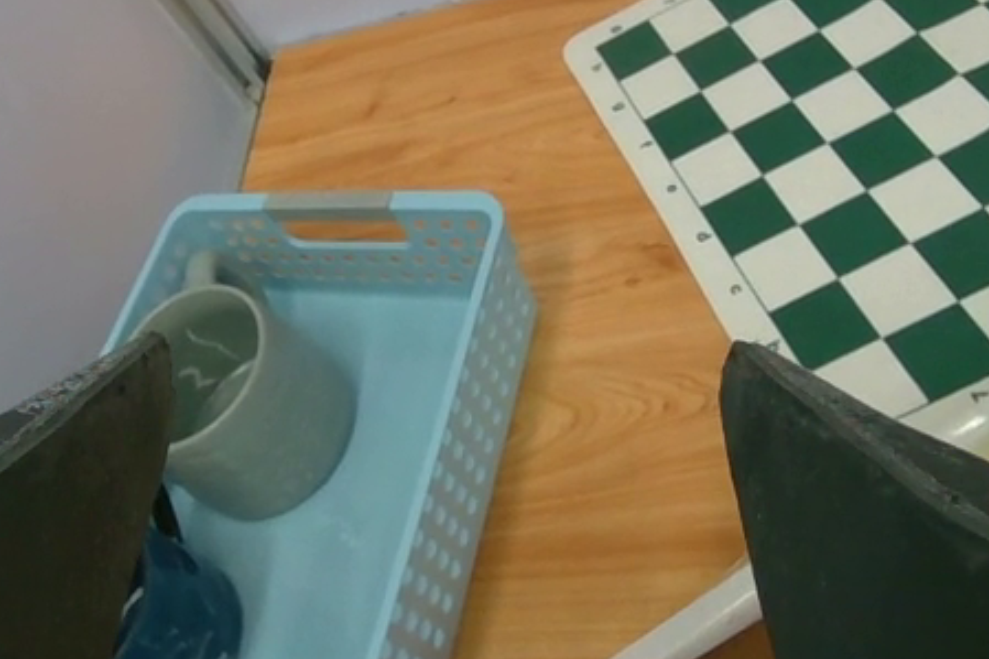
### How far across, left or right, is the light blue tray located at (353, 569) from the jaws in cm?
4.9 to the left

### Does the dark blue mug sit on the left-hand side of the gripper in this picture? (Y/N)
Y

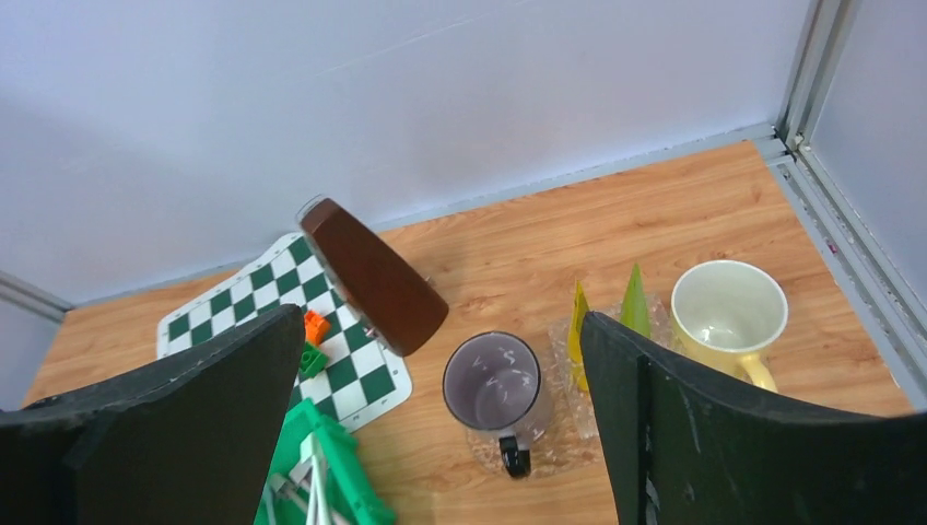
### How far across, left or right, is the pale yellow mug from the jaws in cm?
24.2 to the right

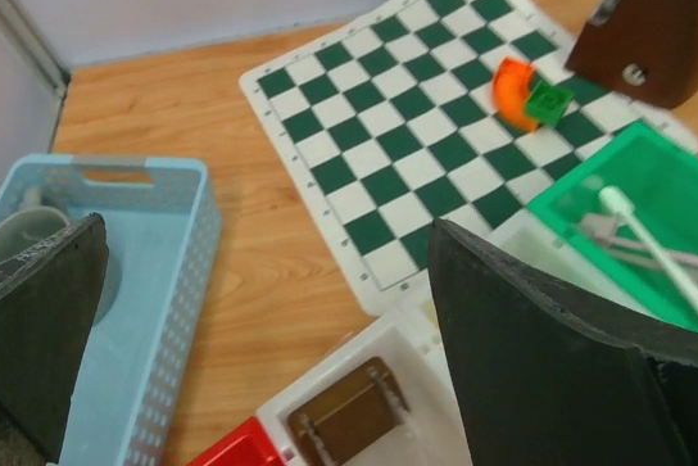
### How far across, left or right, is the light blue tray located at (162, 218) from the jaws in cm?
11.2 to the left

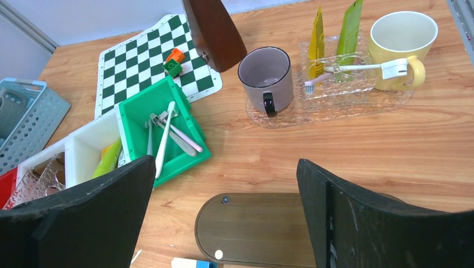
### How far across, left or right, is the grey mug located at (264, 71) from the jaws in cm?
6.1 to the right

